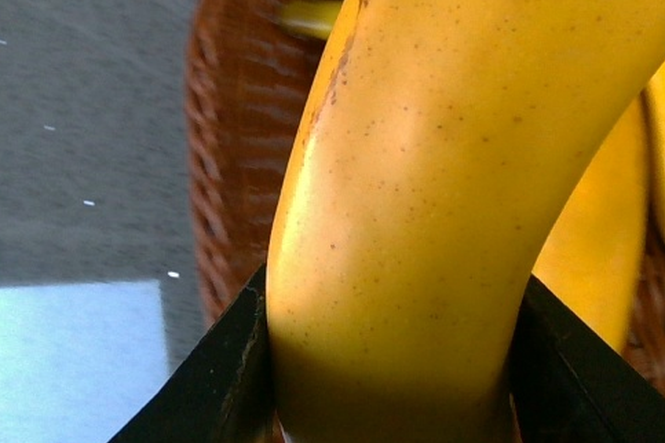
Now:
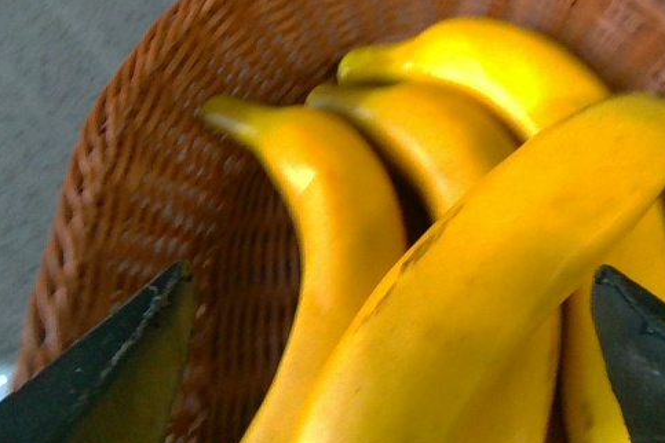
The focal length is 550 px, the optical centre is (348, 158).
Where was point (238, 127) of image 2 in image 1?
[315, 27]
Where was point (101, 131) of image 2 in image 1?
[202, 56]
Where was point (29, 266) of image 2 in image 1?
[171, 182]
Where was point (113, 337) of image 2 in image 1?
on the gripper
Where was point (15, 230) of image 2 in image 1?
[149, 156]
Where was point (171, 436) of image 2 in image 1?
on the gripper
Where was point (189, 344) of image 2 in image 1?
on the gripper
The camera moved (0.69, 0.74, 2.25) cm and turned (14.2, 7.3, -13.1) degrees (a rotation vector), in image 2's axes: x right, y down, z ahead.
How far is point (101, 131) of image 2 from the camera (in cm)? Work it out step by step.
Same point in image 1: (202, 56)
Lens distortion: small
Corrected for the turn = (202, 56) rotated by (-14.2, -7.3, 13.1) degrees = (141, 152)
Parallax in x = 141 - 101 = 40 px
Pixels from centre = 141 - 348 = -207 px
Depth = (focal length * move right - pixels from centre * move ahead) / parallax = (550 * 0.69 - (-207) * 2.25) / 40 = (379.5 - (-465.75)) / 40 = 845.25 / 40 = 21.1 cm
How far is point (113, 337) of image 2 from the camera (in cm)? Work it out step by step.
Same point in image 1: it moves with the camera, so can't triangulate
Depth ~ 7.6 cm
